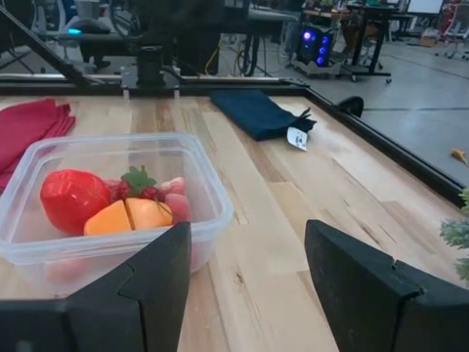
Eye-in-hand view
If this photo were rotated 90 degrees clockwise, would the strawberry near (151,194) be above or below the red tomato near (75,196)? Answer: below
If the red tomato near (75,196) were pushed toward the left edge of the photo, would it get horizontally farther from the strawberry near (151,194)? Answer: yes
